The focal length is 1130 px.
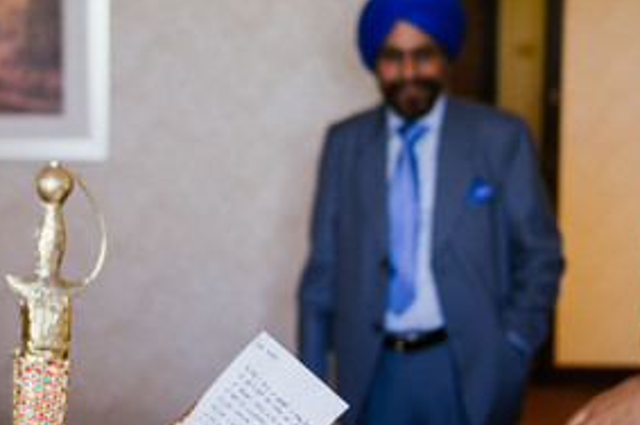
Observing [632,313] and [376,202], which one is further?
[632,313]

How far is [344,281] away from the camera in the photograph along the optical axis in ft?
11.4

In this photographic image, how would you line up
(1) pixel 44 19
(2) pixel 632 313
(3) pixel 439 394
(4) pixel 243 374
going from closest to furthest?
(4) pixel 243 374, (3) pixel 439 394, (1) pixel 44 19, (2) pixel 632 313

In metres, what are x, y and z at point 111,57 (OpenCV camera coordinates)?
(-0.75, -0.56, 4.07)

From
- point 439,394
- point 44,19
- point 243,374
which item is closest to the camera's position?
point 243,374

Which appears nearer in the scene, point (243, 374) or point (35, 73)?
point (243, 374)

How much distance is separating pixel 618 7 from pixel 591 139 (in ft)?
2.56

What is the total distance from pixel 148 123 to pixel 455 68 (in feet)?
12.0

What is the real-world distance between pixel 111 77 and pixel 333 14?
2.72 ft

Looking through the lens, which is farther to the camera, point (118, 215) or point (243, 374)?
point (118, 215)

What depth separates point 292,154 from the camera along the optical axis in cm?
415

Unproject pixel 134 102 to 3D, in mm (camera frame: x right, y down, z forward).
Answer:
(-674, -400, 4090)

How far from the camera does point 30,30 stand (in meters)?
4.05

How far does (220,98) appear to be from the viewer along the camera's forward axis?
13.5ft

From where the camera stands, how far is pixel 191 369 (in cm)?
422

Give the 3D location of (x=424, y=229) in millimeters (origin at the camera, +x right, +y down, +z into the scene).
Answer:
(303, 51, 3403)

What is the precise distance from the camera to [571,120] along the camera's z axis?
7.03 meters

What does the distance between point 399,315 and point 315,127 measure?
1.02 meters

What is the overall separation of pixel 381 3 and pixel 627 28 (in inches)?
148

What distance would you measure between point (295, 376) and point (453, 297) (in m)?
2.12

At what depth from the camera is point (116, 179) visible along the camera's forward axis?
411cm

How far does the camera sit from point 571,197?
7.05 m

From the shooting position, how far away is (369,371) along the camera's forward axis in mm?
3300
